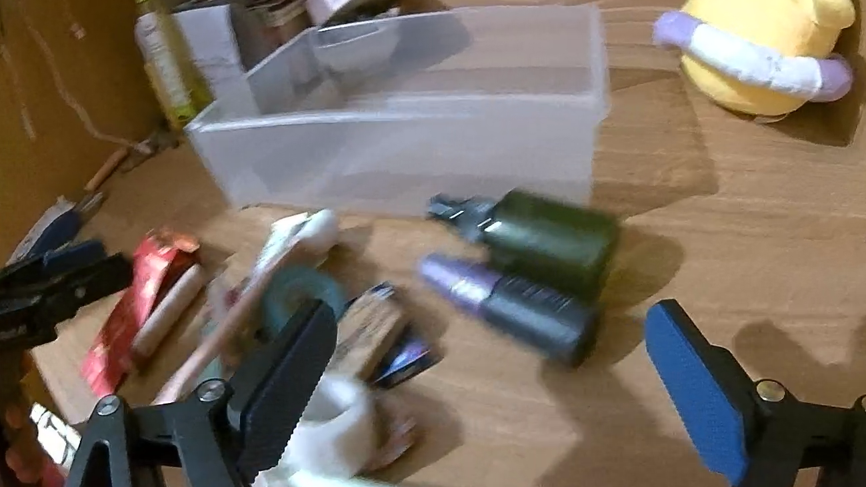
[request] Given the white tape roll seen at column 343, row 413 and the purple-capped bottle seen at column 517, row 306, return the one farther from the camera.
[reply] The purple-capped bottle is further.
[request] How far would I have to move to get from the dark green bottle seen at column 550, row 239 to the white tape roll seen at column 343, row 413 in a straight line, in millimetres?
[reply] Around 107 millimetres.
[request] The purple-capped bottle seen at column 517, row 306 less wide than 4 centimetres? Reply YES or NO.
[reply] YES
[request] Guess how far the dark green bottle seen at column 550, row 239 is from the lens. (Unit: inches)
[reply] 6.7 inches or so.
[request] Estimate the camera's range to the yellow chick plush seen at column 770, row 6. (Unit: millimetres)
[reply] About 192 millimetres from the camera.
